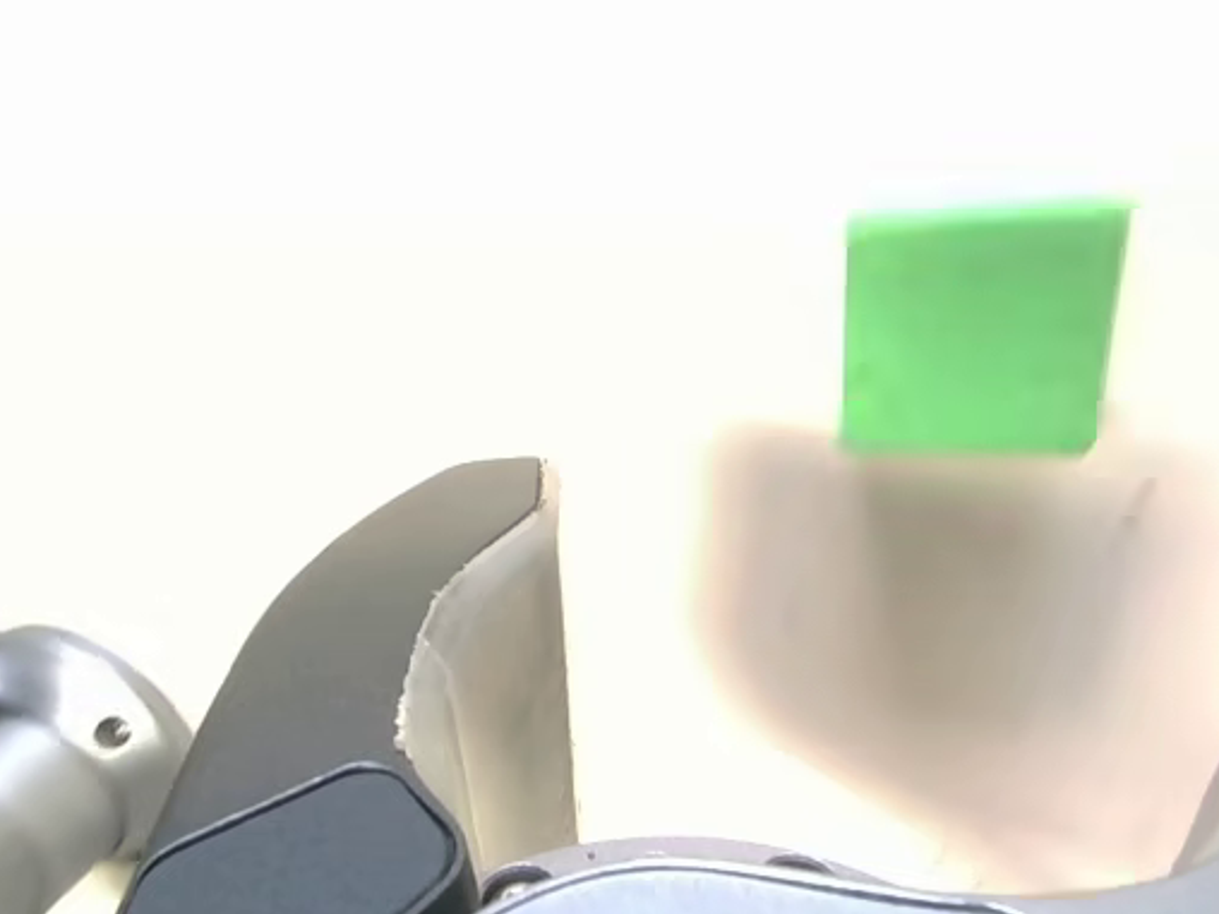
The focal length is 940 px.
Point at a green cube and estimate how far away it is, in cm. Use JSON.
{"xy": [982, 327], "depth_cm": 14.7}
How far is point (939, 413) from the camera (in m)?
0.155
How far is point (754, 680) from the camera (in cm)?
24.0
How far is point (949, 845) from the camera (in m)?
0.243
